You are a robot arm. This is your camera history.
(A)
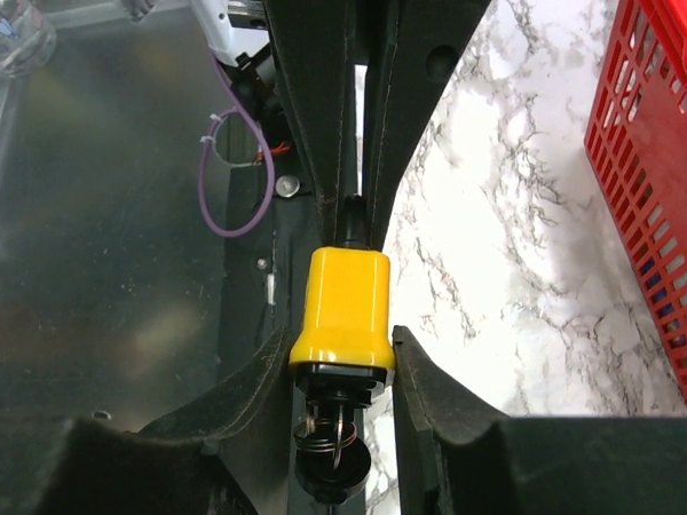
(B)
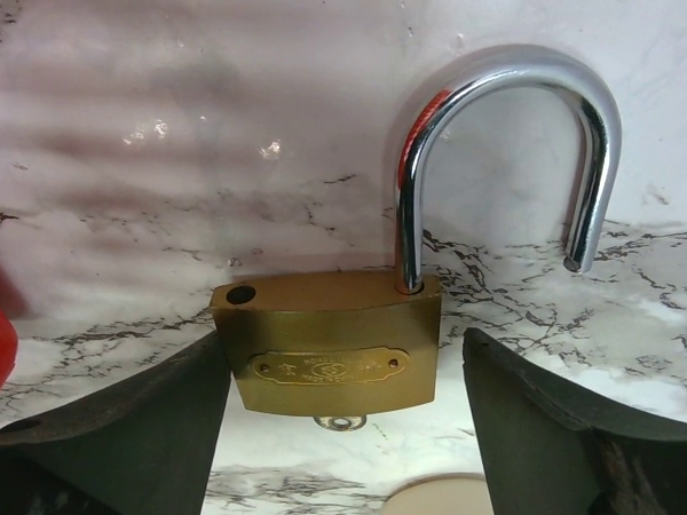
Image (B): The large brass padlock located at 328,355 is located 15 mm from the end effector's fingertips.
